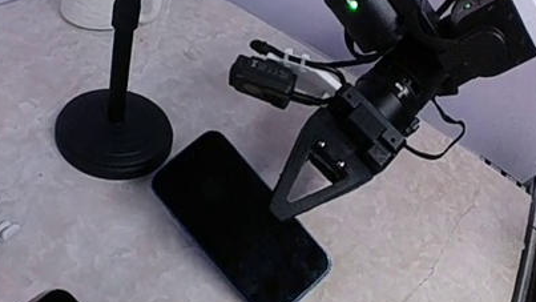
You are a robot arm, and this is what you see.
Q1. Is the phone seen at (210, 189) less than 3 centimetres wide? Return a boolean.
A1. false

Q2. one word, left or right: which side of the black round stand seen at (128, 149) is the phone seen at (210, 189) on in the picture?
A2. right

